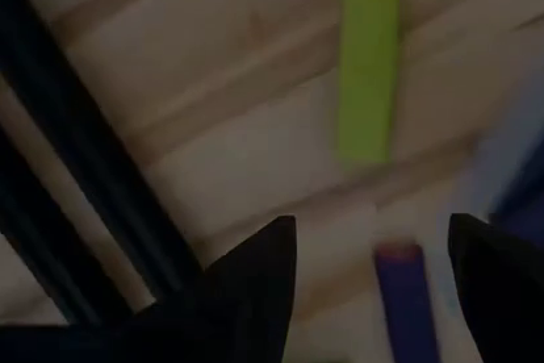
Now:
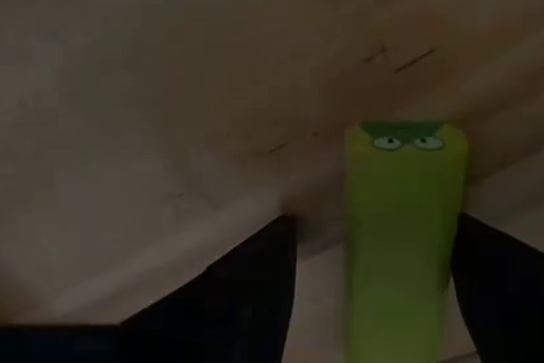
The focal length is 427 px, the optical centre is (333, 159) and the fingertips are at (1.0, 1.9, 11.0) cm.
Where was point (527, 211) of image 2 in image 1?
[434, 52]
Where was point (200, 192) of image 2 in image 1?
[259, 27]
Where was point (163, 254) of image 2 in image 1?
[235, 69]
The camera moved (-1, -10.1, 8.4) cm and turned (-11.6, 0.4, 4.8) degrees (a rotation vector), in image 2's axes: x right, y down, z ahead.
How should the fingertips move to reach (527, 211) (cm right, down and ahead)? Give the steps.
Match in image 1: (434, 52)
Lens distortion: small
With the camera's turn undone = (434, 52) rotated by (11.6, -0.4, -4.8) degrees = (425, -55)
Disparity in y = -55 - 211 = -266 px
Pixels from centre = -55 - 159 = -214 px
Depth = (focal length · move down - pixels from centre · move ahead) / disparity = (427 · (-10.1) - (-214) · 8.4) / (-266) = (-4312.7 - (-1797.6)) / (-266) = -2515.1 / (-266) = 9.5 cm
Right of the camera = (x - centre x) · depth / focal length = (527 - 333) · 9.5 / 427 = 4.3 cm
Down from the camera = (y - centre y) · depth / focal length = (211 - 159) · 9.5 / 427 = 1.2 cm
From the fingertips = (right, down, depth) - fingertips = (4.3, 1.2, 9.5) - (1.0, 1.9, 11.0) = (3.3, -0.7, -1.5) cm
Is that point where the fingertips would close? maybe
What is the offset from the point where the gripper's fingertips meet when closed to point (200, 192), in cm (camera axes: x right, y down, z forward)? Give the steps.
Match in image 1: (259, 27)
Lens distortion: small
With the camera's turn undone = (259, 27) rotated by (11.6, -0.4, -4.8) degrees = (234, -68)
Disparity in y = -68 - 192 = -260 px
Pixels from centre = -68 - 159 = -227 px
Depth = (focal length · move down - pixels from centre · move ahead) / disparity = (427 · (-10.1) - (-227) · 8.4) / (-260) = (-4312.7 - (-1906.8)) / (-260) = -2405.9 / (-260) = 9.3 cm
Right of the camera = (x - centre x) · depth / focal length = (200 - 333) · 9.3 / 427 = -2.9 cm
Down from the camera = (y - centre y) · depth / focal length = (192 - 159) · 9.3 / 427 = 0.7 cm
From the fingertips = (right, down, depth) - fingertips = (-2.9, 0.7, 9.3) - (1.0, 1.9, 11.0) = (-3.9, -1.2, -1.7) cm
Is that point where the fingertips would close? maybe
